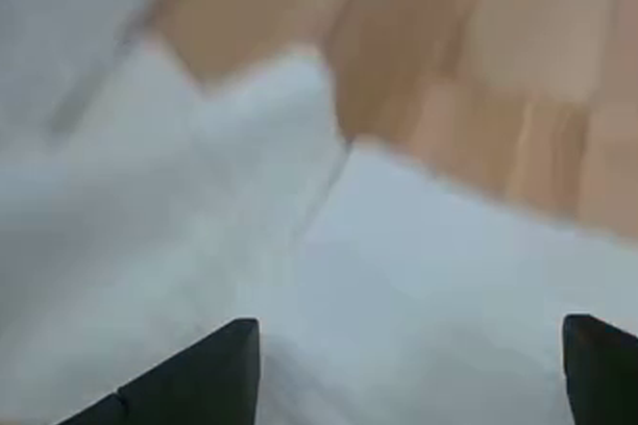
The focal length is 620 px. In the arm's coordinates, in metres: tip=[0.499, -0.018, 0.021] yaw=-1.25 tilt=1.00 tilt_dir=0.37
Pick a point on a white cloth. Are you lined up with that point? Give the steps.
White cloth: at (379, 329)
Going straight down, the gripper lands at: (422, 399)
Gap right in the image ~ -0.009 m
Gap up in the image ~ 0.015 m
Image right, in the arm's axes = (cos(yaw), sin(yaw)) = (cos(-1.25), sin(-1.25)) = (0.315, -0.949)
Image up, in the arm's axes = (-sin(yaw), cos(yaw)) = (0.949, 0.315)
Move = gap right * image right + gap up * image up = -0.009 * (0.315, -0.949) + 0.015 * (0.949, 0.315) = (0.011, 0.013) m
Target = tip + move = (0.499, -0.018) + (0.011, 0.013) = (0.510, -0.005) m
Length of the move = sqrt(0.011**2 + 0.013**2) = 0.017 m
Lined up (within 0.02 m)? 0.017 < 0.02, so yes
